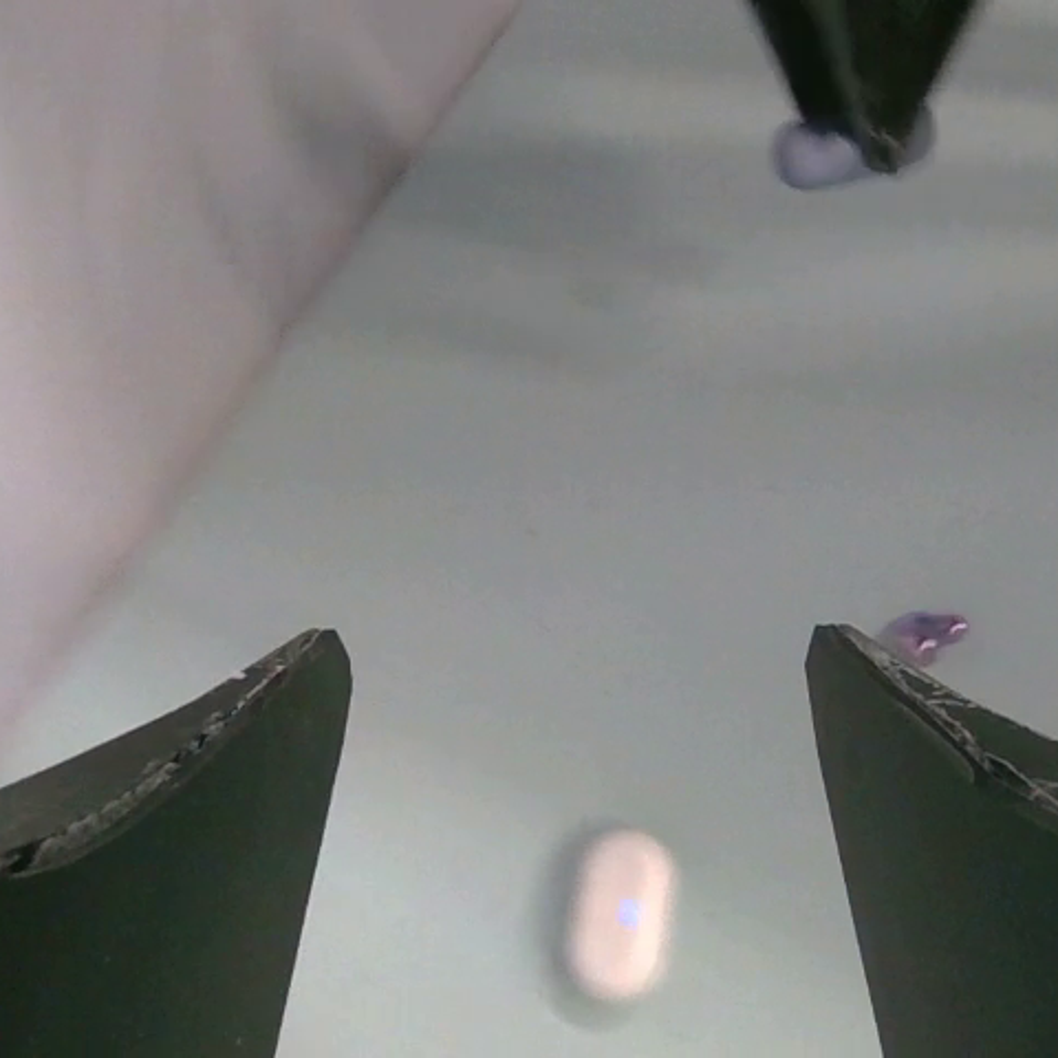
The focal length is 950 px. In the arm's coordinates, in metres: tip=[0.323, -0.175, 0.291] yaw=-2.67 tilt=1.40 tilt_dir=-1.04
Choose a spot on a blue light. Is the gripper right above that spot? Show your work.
Blue light: at (624, 915)
Where the gripper would land: (831, 900)
Offset right in the picture: about -0.080 m
Offset up in the picture: about -0.004 m
Picture right, in the arm's axes = (cos(yaw), sin(yaw)) = (cos(-2.67), sin(-2.67)) = (-0.891, -0.454)
Picture up, in the arm's axes = (-sin(yaw), cos(yaw)) = (0.454, -0.891)
Move = offset right * picture right + offset up * picture up = -0.080 * (-0.891, -0.454) + (-0.004) * (0.454, -0.891) = (0.069, 0.040) m
Goal = tip + move = (0.323, -0.175) + (0.069, 0.040) = (0.392, -0.135) m
Distance to move = sqrt(0.069^2 + 0.040^2) = 0.080 m
Lined up (within 0.02 m)? 0.080 >= 0.02, so no
